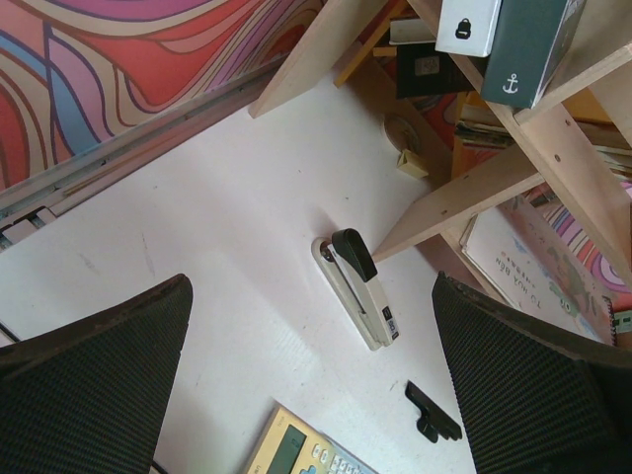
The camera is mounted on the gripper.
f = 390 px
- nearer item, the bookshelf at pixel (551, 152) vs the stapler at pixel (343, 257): bookshelf
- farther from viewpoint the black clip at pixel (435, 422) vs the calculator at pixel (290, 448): black clip
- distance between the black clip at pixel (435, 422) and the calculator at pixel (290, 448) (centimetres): 21.0
